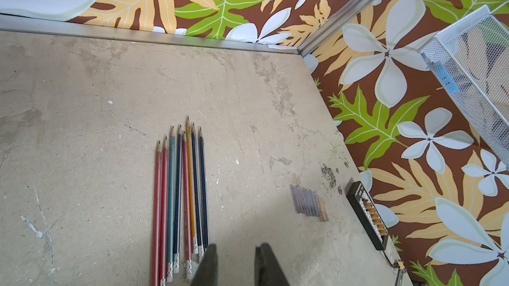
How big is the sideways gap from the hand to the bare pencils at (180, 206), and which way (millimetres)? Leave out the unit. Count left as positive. 77
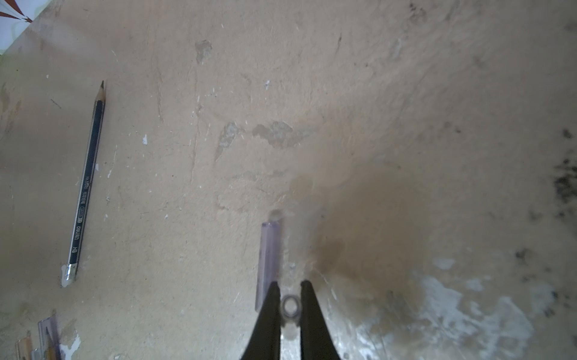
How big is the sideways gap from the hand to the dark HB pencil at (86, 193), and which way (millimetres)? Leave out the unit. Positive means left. 200
